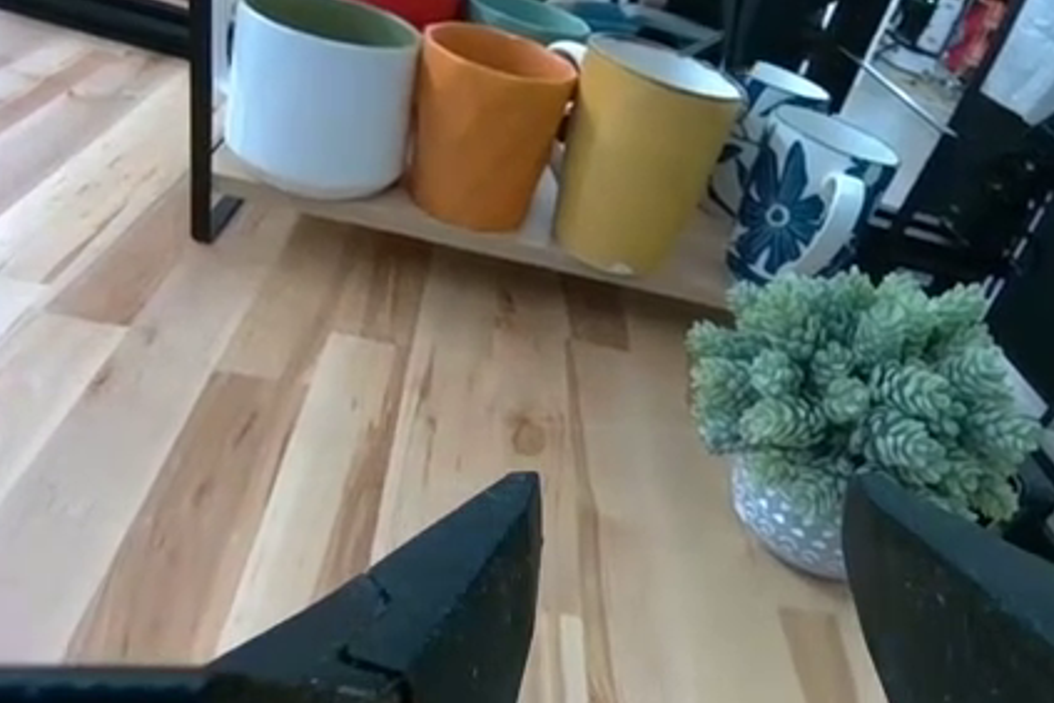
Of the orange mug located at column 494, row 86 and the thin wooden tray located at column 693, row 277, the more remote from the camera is the thin wooden tray.
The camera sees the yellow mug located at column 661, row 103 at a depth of 0.441 metres.
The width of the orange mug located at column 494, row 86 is 0.079 metres.
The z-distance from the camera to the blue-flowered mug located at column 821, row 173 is 0.474 metres.
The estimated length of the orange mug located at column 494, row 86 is 0.122 metres.
